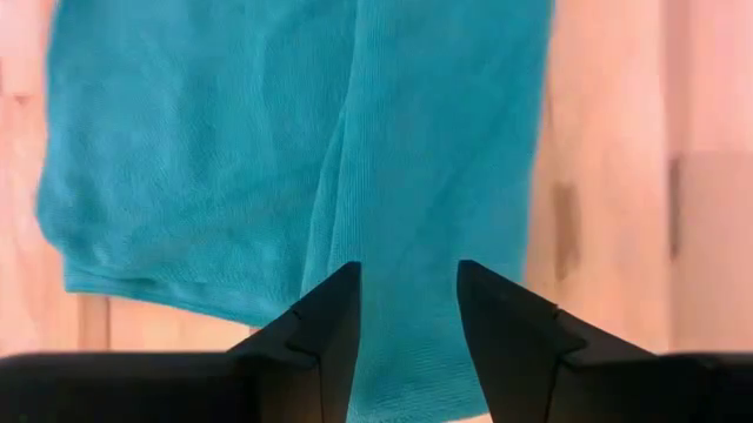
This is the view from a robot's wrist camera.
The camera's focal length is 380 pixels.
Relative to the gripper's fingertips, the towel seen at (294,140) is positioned 0.046 metres left, 0.030 metres up and 0.065 metres forward.
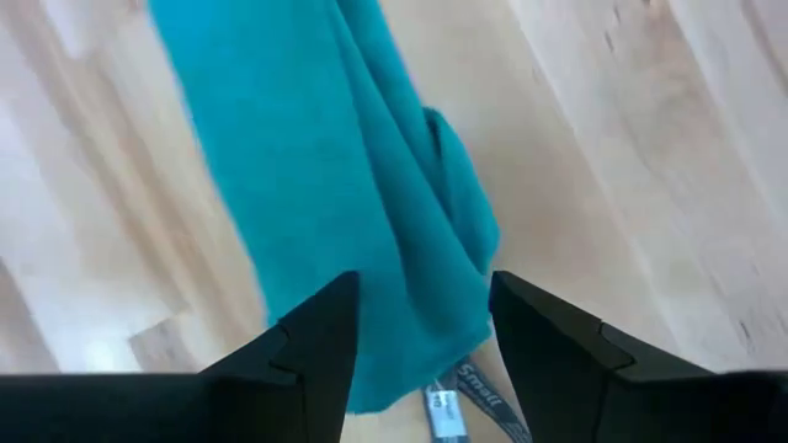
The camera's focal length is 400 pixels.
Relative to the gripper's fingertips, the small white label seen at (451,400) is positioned 0.013 metres right, 0.068 metres down and 0.030 metres forward.
